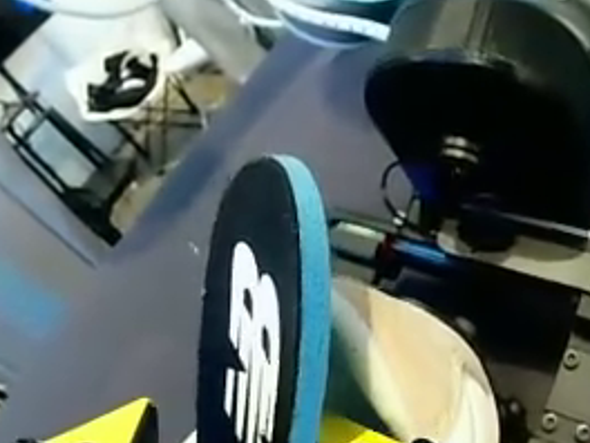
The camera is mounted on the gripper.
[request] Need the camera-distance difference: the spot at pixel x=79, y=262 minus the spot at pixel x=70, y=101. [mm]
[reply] Approximately -1692 millimeters
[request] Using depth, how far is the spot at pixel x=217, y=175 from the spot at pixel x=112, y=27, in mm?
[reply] Approximately 2469 millimeters
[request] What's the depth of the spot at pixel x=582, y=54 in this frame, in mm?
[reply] Approximately 105 millimeters
